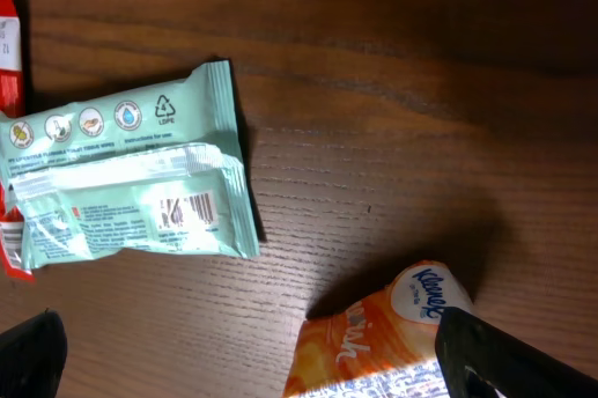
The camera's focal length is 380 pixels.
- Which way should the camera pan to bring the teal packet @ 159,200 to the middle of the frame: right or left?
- Left
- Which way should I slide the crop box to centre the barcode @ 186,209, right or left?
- Left
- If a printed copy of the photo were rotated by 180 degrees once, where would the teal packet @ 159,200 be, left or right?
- Right
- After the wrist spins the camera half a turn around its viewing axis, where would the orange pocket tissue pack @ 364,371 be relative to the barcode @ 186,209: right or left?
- Left
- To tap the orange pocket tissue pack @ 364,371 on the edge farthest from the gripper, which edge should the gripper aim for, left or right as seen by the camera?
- Right
